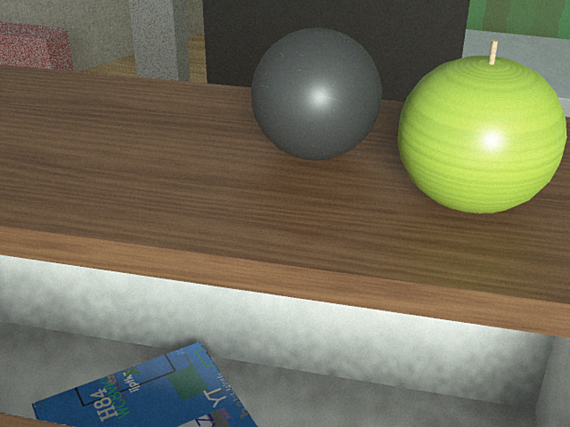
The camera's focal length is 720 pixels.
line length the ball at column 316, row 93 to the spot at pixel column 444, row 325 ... 16 centimetres
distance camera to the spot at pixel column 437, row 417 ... 42 centimetres
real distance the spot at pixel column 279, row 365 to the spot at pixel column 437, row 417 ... 10 centimetres
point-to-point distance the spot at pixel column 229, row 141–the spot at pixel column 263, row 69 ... 6 centimetres
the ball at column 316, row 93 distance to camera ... 34 centimetres
